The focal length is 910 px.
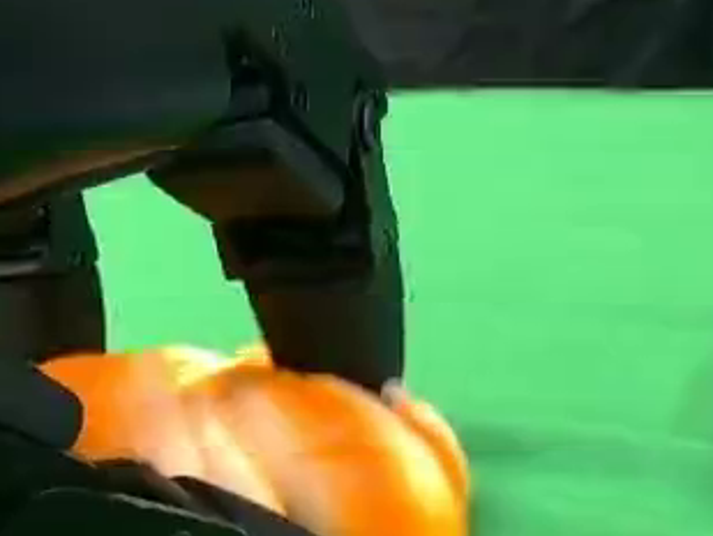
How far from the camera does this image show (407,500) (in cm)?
13.5

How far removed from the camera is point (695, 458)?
0.179 meters

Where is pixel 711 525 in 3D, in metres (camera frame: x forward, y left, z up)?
(0.160, -0.061, -0.045)

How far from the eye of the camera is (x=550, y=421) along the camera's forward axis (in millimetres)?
195

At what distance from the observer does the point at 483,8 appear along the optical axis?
860 mm

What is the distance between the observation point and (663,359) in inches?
8.56

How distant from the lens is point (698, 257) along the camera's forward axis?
26.9 cm

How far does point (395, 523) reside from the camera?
0.133 m

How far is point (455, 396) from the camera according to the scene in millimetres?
208

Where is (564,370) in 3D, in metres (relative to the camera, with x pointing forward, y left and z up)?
(0.215, -0.047, -0.024)

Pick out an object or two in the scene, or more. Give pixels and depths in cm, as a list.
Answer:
- bread [388, 511]: 13.3 cm
